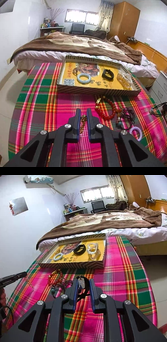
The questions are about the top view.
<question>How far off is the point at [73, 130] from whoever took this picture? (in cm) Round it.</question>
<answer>7 cm</answer>
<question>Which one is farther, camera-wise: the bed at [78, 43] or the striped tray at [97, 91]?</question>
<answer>the bed</answer>
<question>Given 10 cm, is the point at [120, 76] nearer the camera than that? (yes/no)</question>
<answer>no</answer>
